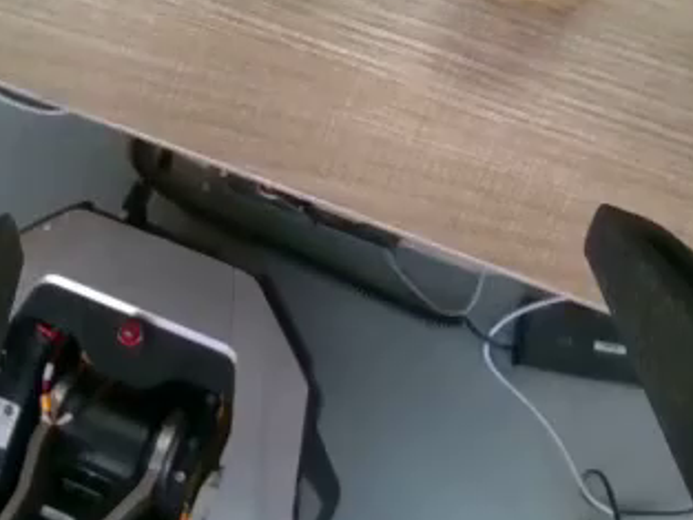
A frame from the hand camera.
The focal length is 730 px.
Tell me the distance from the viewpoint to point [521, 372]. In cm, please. Point [521, 372] sits about 104.4 centimeters away.
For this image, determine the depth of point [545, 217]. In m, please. I'd say 0.319 meters.
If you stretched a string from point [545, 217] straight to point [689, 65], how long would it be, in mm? About 82 millimeters, straight-line.
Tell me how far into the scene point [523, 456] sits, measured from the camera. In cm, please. That's 104.6 centimeters.
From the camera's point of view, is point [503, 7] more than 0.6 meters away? No.
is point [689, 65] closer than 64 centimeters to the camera Yes.
